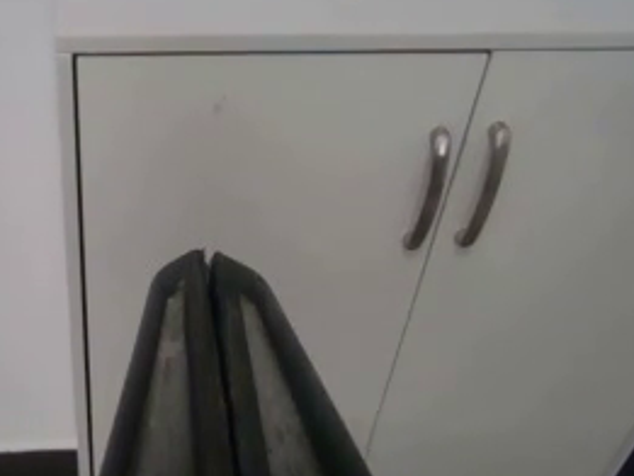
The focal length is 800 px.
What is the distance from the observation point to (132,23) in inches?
17.46

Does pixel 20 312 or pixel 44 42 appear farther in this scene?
pixel 20 312

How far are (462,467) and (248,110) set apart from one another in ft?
1.428

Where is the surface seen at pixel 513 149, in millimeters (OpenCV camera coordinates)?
(119, -55, 550)

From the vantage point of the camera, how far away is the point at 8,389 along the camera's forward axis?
0.931m

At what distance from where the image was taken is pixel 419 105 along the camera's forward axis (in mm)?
508

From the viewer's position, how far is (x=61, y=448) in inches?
39.87

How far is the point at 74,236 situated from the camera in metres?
0.480

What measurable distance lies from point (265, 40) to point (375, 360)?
0.939 ft

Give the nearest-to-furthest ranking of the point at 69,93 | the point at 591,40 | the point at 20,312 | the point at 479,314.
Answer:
the point at 69,93 → the point at 591,40 → the point at 479,314 → the point at 20,312

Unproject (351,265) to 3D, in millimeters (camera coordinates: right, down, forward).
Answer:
(20, 20, 571)

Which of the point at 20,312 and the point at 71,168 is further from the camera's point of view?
the point at 20,312

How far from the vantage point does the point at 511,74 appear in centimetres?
51.5

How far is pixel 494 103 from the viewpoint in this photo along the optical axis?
525 mm

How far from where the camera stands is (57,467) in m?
1.024

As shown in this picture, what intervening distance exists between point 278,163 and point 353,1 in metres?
0.106

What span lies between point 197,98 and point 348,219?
140 mm

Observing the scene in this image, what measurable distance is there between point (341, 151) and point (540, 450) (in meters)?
0.398

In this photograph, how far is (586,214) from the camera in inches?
23.60

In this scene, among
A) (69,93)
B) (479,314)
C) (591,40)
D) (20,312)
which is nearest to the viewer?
(69,93)

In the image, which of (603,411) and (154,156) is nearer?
(154,156)

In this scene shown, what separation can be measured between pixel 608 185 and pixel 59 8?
0.376 meters

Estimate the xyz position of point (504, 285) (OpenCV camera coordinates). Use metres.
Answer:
(0.131, 0.036, 0.622)
